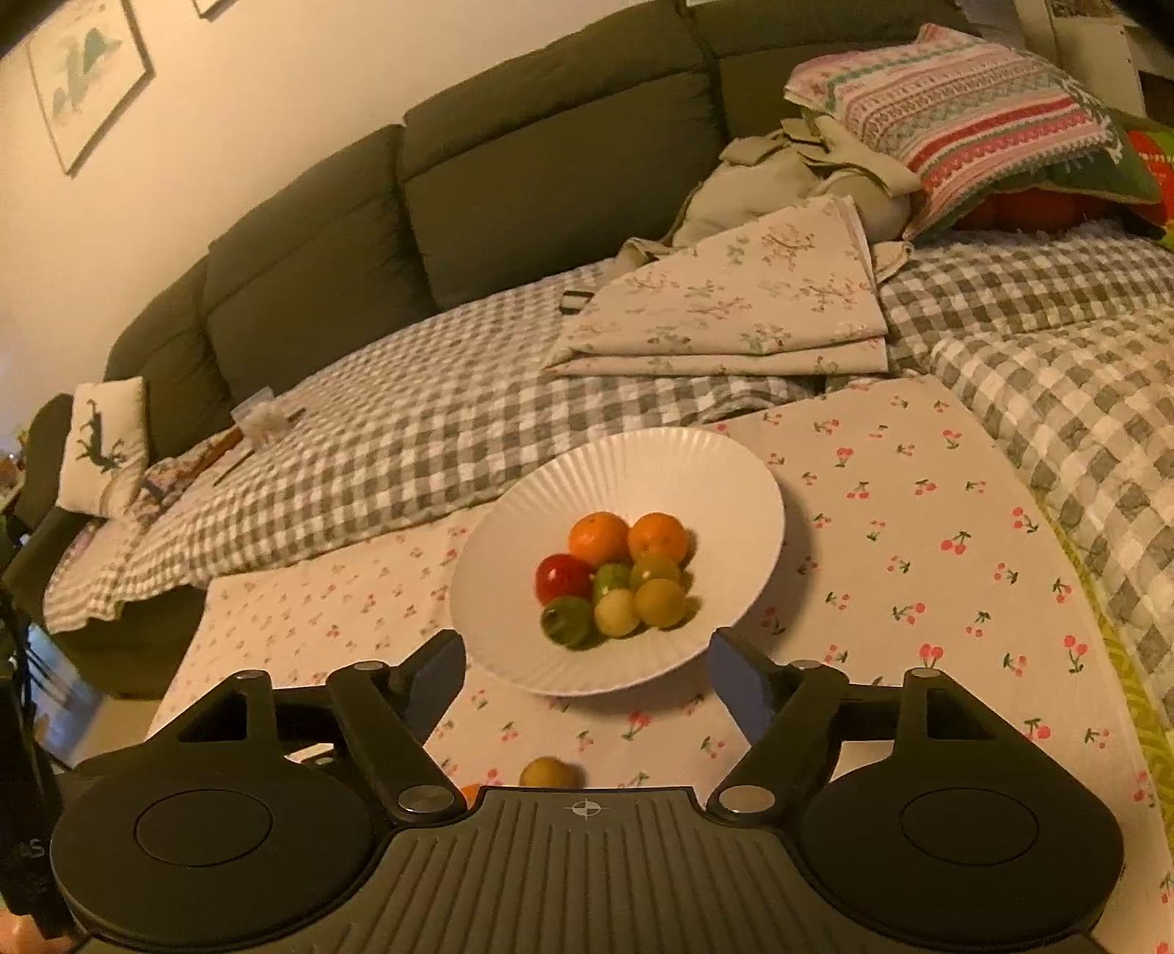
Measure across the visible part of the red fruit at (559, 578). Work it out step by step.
Physical span ≈ 3.4 cm
Opposite edges: (535, 582), (591, 574)
Span in pixels = sqrt((591 - 535)^2 + (582 - 574)^2) = 57 px
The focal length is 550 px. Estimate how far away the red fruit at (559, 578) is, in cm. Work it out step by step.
Distance = focal length * physical span / span in pixels = 550 * 3.4 / 57 = 32.8 cm
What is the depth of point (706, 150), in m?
0.71
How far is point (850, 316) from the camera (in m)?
0.39
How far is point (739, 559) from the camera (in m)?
0.29
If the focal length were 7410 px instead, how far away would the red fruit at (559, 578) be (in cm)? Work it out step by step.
Distance = focal length * physical span / span in pixels = 7410 * 3.4 / 57 = 442.0 cm
